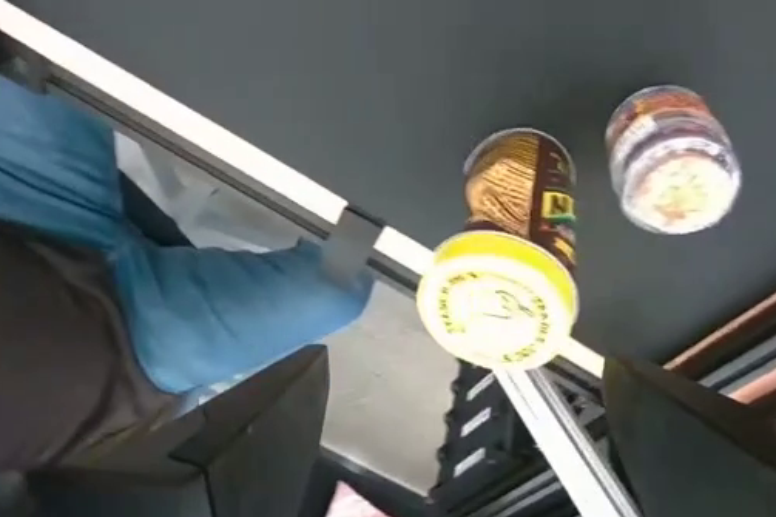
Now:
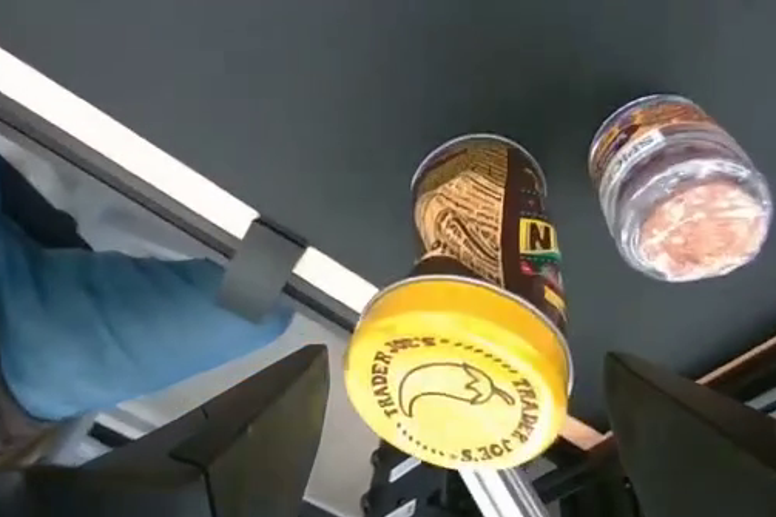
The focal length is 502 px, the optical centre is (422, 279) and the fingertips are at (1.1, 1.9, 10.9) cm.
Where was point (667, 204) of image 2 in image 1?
[655, 173]
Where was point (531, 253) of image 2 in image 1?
[551, 217]
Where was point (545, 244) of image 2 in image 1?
[563, 210]
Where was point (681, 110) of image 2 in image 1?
[673, 98]
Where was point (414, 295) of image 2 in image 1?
[464, 243]
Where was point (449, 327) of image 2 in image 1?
[488, 265]
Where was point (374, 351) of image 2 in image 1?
[438, 285]
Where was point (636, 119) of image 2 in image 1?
[637, 108]
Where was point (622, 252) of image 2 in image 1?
[624, 211]
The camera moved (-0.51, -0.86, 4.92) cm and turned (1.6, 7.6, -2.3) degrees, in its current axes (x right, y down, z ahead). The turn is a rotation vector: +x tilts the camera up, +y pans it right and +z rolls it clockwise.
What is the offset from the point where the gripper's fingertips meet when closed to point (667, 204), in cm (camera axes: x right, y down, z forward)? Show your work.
Match in image 1: (655, 173)
Lens distortion: small
With the camera's turn undone = (655, 173) rotated by (-1.6, -7.6, 2.3) degrees = (581, 200)
Shift in x = 581 - 667 = -86 px
Pixels from centre = 581 - 422 = 159 px
Depth = (focal length × move right - pixels from centre × move ahead) / shift = (502 × (-0.51) - 159 × 4.92) / (-86) = (-256.02 - 782.28) / (-86) = -1038.3 / (-86) = 12.1 cm
Right of the camera = (x - centre x) × depth / focal length = (667 - 422) × 12.1 / 502 = 5.9 cm
Down from the camera = (y - centre y) × depth / focal length = (204 - 279) × 12.1 / 502 = -1.8 cm
From the fingertips = (right, down, depth) - fingertips = (5.9, -1.8, 12.1) - (1.1, 1.9, 10.9) = (4.8, -3.7, 1.2) cm
Would closing now pinch that exact spot? no
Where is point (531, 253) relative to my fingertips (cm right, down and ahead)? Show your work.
Match in image 1: (551, 217)
Lens distortion: small
With the camera's turn undone = (551, 217) rotated by (-1.6, -7.6, 2.3) degrees = (484, 236)
Shift in x = 484 - 531 = -47 px
Pixels from centre = 484 - 422 = 62 px
Depth = (focal length × move right - pixels from centre × move ahead) / shift = (502 × (-0.51) - 62 × 4.92) / (-47) = (-256.02 - 305.04) / (-47) = -561.06 / (-47) = 11.9 cm
Right of the camera = (x - centre x) × depth / focal length = (531 - 422) × 11.9 / 502 = 2.6 cm
Down from the camera = (y - centre y) × depth / focal length = (253 - 279) × 11.9 / 502 = -0.6 cm
From the fingertips = (right, down, depth) - fingertips = (2.6, -0.6, 11.9) - (1.1, 1.9, 10.9) = (1.5, -2.5, 1.0) cm
Would closing now pinch that exact spot? no
